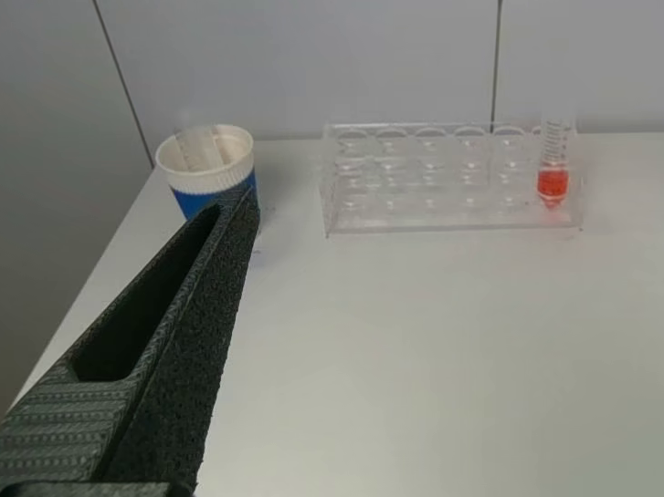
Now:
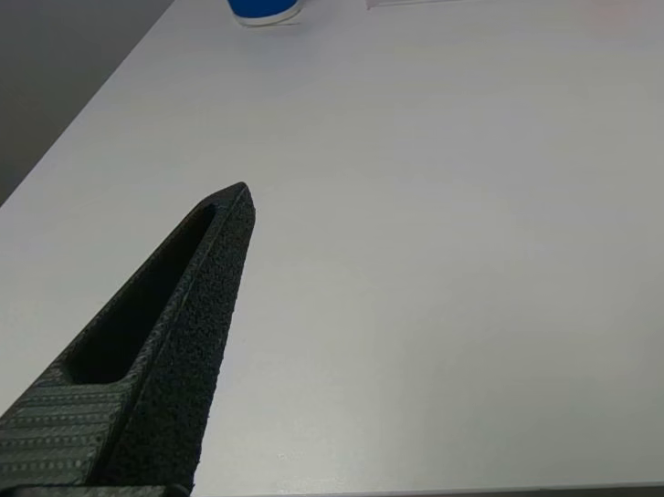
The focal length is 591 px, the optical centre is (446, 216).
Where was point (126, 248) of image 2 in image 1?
out of view
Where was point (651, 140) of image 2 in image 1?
[590, 435]
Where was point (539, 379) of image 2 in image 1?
out of view
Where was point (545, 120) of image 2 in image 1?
[495, 403]
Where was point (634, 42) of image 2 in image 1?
[574, 301]
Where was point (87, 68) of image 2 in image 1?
[31, 231]
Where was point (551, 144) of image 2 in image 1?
[500, 437]
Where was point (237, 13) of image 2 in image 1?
hidden
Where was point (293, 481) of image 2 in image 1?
out of view
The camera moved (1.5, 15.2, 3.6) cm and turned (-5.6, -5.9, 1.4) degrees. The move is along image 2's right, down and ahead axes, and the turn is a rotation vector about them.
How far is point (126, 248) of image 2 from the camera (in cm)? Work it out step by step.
In image 1: out of view, so can't triangulate
Estimated depth ≈ 32.8 cm
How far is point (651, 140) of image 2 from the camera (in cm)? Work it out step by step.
In image 1: (590, 435)
Lens distortion: small
With the camera's turn undone = (590, 435) rotated by (5.6, 5.9, -1.4) degrees = (656, 373)
Shift in y = 373 - 140 = 233 px
Pixels from centre = 373 - 216 = 157 px
Depth = (focal length * move down - pixels from centre * move ahead) / shift = (591 * 15.2 - 157 * 3.6) / 233 = (8983.2 - 565.2) / 233 = 8418 / 233 = 36.1 cm
